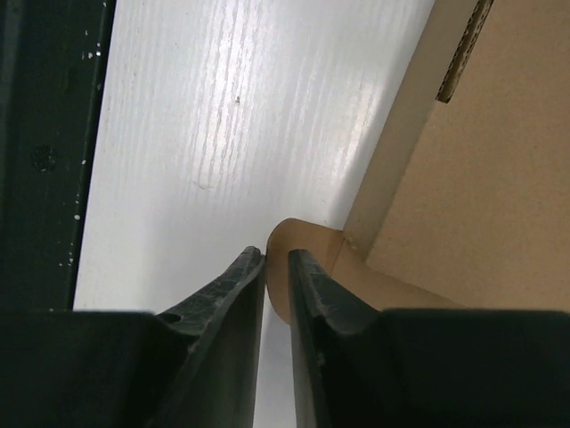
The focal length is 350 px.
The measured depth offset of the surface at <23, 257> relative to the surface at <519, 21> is 81 millimeters.
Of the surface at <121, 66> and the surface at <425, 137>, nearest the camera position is the surface at <425, 137>.
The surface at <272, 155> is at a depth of 181 millimeters.
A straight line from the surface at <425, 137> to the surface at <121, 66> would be 154 millimeters long.
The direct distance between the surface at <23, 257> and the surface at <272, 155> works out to 151 millimeters.
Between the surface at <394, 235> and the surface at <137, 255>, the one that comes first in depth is the surface at <394, 235>.
